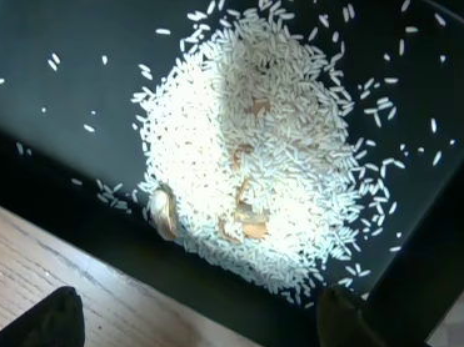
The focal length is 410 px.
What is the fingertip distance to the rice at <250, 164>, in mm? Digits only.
117

